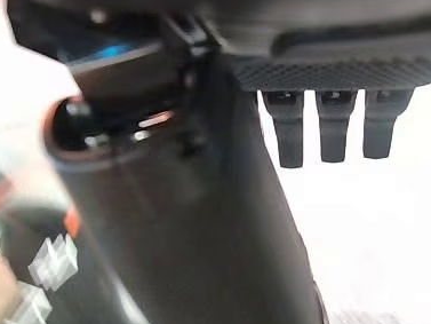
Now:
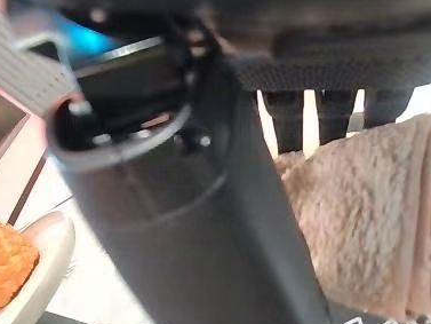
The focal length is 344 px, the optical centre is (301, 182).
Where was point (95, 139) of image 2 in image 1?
on the gripper
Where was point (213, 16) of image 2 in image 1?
on the gripper
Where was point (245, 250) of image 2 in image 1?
on the gripper
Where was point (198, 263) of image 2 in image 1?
on the gripper
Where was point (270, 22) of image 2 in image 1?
on the gripper
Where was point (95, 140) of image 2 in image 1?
on the gripper
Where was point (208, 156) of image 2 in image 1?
on the gripper
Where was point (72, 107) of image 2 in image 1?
on the gripper
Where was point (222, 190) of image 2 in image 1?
on the gripper
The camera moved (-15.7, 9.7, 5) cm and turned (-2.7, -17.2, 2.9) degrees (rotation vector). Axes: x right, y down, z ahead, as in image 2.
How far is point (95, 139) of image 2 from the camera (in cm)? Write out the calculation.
Match in image 1: it moves with the camera, so can't triangulate
Estimated depth ≈ 6.4 cm
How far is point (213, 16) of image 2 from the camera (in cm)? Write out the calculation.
Match in image 1: it moves with the camera, so can't triangulate
Estimated depth ≈ 5.3 cm
